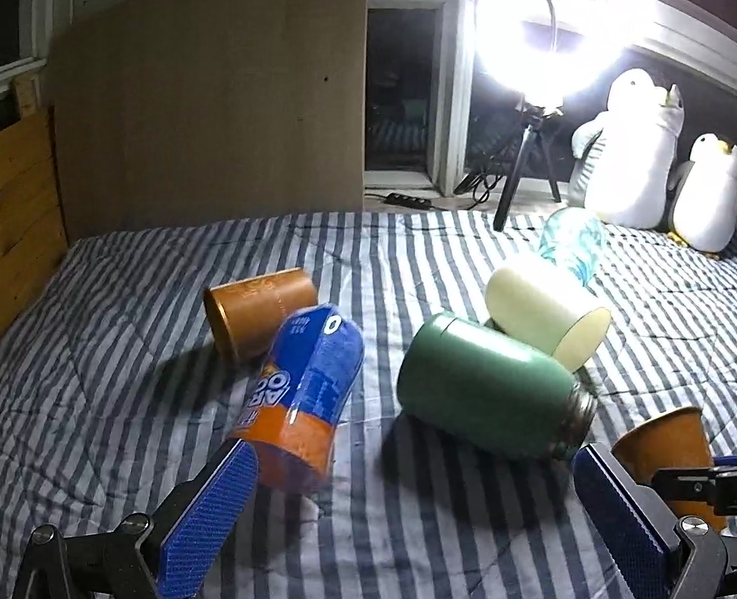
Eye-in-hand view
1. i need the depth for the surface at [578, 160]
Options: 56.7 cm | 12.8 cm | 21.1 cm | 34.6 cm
56.7 cm
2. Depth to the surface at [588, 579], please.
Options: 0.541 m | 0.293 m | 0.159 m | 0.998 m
0.159 m
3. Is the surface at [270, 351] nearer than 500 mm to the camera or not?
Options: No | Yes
Yes
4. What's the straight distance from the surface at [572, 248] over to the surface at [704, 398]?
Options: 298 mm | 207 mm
207 mm
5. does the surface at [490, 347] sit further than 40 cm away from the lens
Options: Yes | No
No
